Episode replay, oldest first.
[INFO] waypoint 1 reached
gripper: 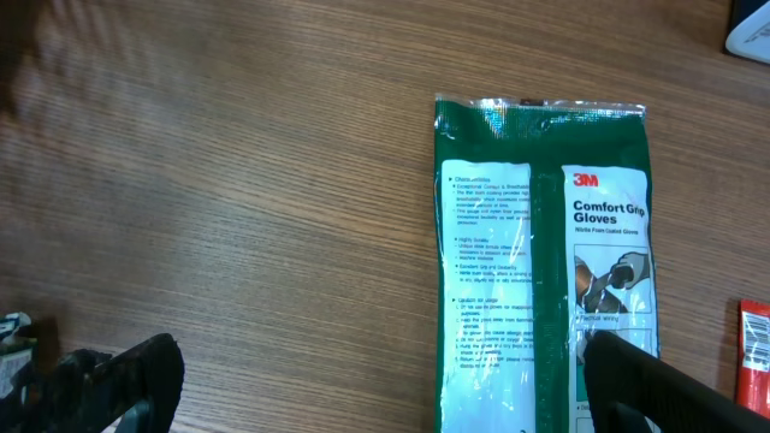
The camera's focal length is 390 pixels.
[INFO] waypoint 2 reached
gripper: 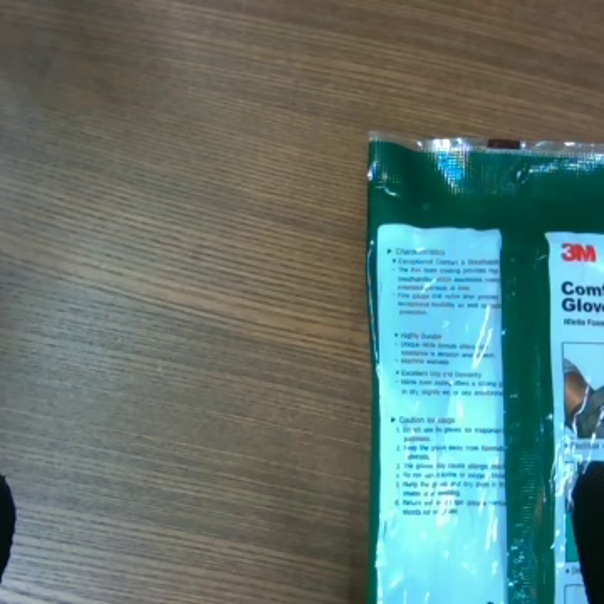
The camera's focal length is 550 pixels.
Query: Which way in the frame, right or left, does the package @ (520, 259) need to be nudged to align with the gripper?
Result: left
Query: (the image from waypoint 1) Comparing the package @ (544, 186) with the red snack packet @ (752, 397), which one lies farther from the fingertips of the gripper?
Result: the red snack packet
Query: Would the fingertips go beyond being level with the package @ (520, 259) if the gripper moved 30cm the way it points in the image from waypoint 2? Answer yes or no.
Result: yes
